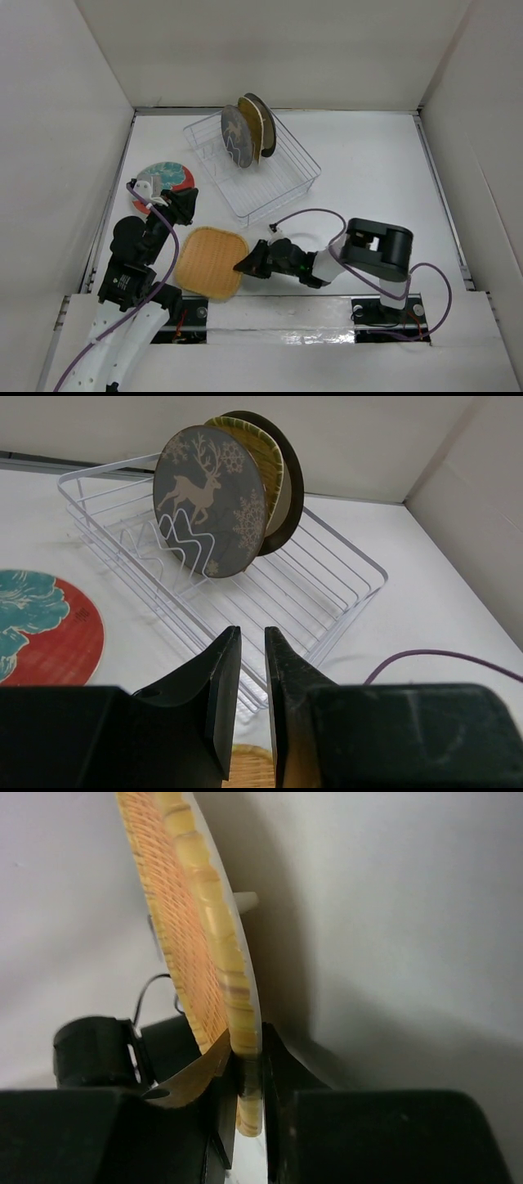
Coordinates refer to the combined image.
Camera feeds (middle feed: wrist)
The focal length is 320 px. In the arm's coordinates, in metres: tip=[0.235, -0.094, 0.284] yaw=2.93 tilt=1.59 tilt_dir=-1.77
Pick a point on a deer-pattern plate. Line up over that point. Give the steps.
Deer-pattern plate: pixel (211, 497)
Going straight down, the gripper lands at: (178, 766)
Error right in the image ≈ -0.024 m, ignoring height (the point only appears right of the landing spot because of the viewpoint)
Error up in the image ≈ 0.317 m
Image right, in the arm's axes = (cos(yaw), sin(yaw)) = (cos(2.93), sin(2.93)) = (-0.978, 0.210)
Image up, in the arm's axes = (-sin(yaw), cos(yaw)) = (-0.210, -0.978)
Move = error right × image right + error up × image up = -0.024 × (-0.978, 0.210) + 0.317 × (-0.210, -0.978) = (-0.043, -0.315) m
New position = tip + move = (0.235, -0.094) + (-0.043, -0.315) = (0.192, -0.409) m
Distance to move = √((-0.043)² + (-0.315)²) = 0.318 m
Lined up before the move (within 0.02 m)? 0.318 ≥ 0.02, so no
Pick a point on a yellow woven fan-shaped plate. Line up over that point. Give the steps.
Yellow woven fan-shaped plate: pixel (263, 453)
Going straight down, the gripper lands at: (178, 766)
Error right in the image ≈ 0.030 m
Error up in the image ≈ 0.344 m
Image right, in the arm's axes = (cos(yaw), sin(yaw)) = (cos(2.93), sin(2.93)) = (-0.978, 0.210)
Image up, in the arm's axes = (-sin(yaw), cos(yaw)) = (-0.210, -0.978)
Move = error right × image right + error up × image up = 0.030 × (-0.978, 0.210) + 0.344 × (-0.210, -0.978) = (-0.102, -0.330) m
New position = tip + move = (0.235, -0.094) + (-0.102, -0.330) = (0.133, -0.424) m
Distance to move = √((-0.102)² + (-0.330)²) = 0.345 m
Lined up before the move (within 0.02 m)? 0.345 ≥ 0.02, so no
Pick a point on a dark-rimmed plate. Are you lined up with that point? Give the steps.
Dark-rimmed plate: pixel (295, 487)
Going straight down, the gripper lands at: (178, 766)
Error right in the image ≈ 0.088 m
Error up in the image ≈ 0.333 m
Image right, in the arm's axes = (cos(yaw), sin(yaw)) = (cos(2.93), sin(2.93)) = (-0.978, 0.210)
Image up, in the arm's axes = (-sin(yaw), cos(yaw)) = (-0.210, -0.978)
Move = error right × image right + error up × image up = 0.088 × (-0.978, 0.210) + 0.333 × (-0.210, -0.978) = (-0.156, -0.307) m
New position = tip + move = (0.235, -0.094) + (-0.156, -0.307) = (0.079, -0.401) m
Distance to move = √((-0.156)² + (-0.307)²) = 0.344 m
Lined up (within 0.02 m)? 0.344 ≥ 0.02, so no
